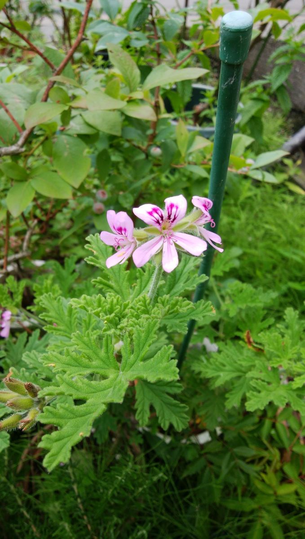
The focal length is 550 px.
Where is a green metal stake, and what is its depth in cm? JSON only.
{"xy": [223, 129], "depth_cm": 37.2}
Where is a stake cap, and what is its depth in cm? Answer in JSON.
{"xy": [235, 37], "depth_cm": 32.3}
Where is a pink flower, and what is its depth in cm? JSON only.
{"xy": [166, 234], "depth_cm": 33.9}
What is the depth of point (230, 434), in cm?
53.5
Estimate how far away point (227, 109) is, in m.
0.360
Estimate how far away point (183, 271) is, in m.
0.410
